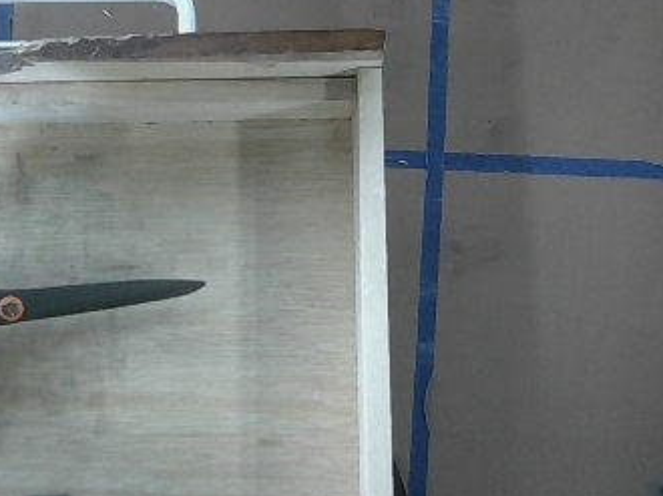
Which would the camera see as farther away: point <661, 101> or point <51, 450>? point <661, 101>
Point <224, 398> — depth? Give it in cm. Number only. 39.7
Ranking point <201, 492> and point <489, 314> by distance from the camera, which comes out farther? point <489, 314>
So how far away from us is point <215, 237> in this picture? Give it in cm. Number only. 40.2
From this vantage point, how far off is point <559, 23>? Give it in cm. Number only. 50.4
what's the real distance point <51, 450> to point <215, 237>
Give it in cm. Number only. 11.2
